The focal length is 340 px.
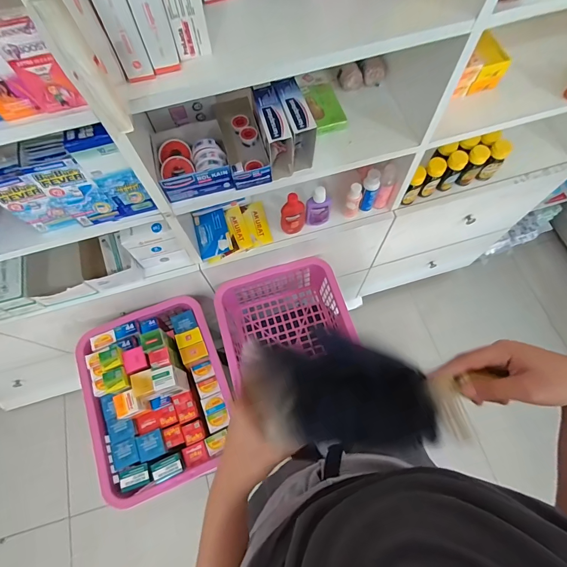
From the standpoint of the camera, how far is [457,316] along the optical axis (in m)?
1.567

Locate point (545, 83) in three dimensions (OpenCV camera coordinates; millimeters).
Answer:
(551, -420, 719)

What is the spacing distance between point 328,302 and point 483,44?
628 millimetres

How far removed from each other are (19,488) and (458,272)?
196.9 centimetres

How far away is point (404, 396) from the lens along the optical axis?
1.033ft

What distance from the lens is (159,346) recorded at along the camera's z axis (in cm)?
74.4

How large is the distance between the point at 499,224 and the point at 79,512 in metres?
1.722

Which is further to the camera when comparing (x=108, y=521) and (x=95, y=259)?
(x=108, y=521)

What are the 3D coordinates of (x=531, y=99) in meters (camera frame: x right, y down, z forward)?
(0.493, -0.367, 0.679)

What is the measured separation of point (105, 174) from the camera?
0.500 metres

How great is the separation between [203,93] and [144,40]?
0.085m

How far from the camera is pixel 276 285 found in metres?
1.030

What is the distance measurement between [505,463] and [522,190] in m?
0.688

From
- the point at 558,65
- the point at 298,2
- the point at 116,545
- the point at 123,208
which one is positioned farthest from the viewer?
the point at 116,545

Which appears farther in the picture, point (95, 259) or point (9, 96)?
point (95, 259)

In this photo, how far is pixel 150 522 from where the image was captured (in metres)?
1.343

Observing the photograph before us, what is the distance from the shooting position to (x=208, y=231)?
31.83 inches

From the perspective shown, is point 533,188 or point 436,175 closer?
point 436,175

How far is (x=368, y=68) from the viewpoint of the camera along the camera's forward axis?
26.34 inches

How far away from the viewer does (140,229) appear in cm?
69.3

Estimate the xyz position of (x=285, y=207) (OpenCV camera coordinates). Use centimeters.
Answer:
(0.4, -16.3, 73.3)

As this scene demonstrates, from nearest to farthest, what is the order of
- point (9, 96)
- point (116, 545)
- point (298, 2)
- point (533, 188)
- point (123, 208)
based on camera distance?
point (9, 96)
point (298, 2)
point (123, 208)
point (533, 188)
point (116, 545)

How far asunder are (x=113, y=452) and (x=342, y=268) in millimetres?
783
